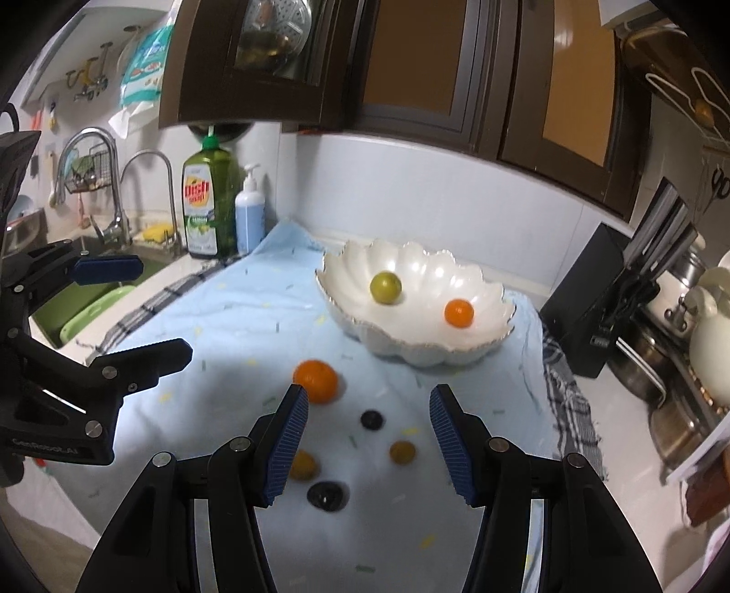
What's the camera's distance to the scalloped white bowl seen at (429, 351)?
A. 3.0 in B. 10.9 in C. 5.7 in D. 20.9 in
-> B
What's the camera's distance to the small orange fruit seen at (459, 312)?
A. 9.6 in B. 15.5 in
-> B
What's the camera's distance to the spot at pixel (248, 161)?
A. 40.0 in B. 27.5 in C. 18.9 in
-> C
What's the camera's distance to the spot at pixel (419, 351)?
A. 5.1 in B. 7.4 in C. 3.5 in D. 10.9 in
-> D
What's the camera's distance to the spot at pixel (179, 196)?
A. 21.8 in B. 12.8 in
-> A
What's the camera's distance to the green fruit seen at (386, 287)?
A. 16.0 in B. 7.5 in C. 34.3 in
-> A
